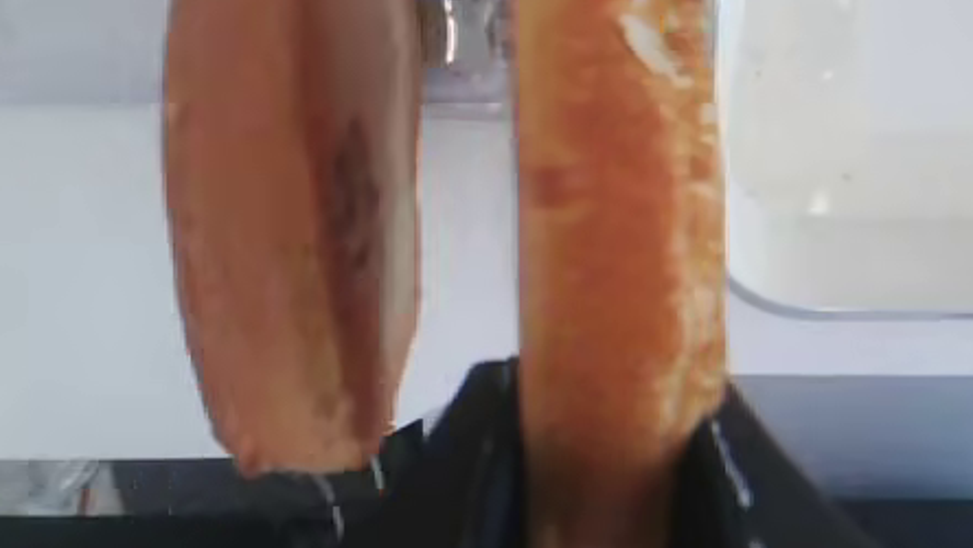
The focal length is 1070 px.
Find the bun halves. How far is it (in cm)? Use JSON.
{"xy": [608, 174], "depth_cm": 8.7}
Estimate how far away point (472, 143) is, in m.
0.225
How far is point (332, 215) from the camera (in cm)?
12.7
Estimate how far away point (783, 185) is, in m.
0.232
